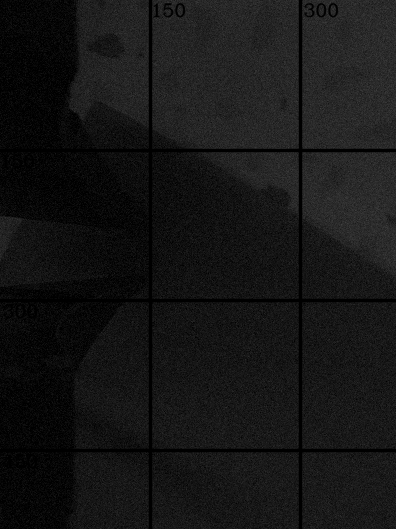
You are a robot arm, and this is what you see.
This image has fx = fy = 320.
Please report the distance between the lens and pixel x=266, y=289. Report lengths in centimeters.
Approximately 13.7 centimeters.
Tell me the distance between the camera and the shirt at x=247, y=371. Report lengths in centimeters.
About 14.2 centimeters from the camera.
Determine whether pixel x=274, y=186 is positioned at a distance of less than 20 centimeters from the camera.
Yes
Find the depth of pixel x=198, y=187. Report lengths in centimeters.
Approximately 14.3 centimeters.
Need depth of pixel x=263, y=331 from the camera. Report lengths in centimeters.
Approximately 13.8 centimeters.
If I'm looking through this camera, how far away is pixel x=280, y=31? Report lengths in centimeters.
About 13.3 centimeters.
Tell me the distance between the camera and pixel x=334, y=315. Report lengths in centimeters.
About 13.0 centimeters.
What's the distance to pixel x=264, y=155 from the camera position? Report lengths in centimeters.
Somewhere near 13.6 centimeters.
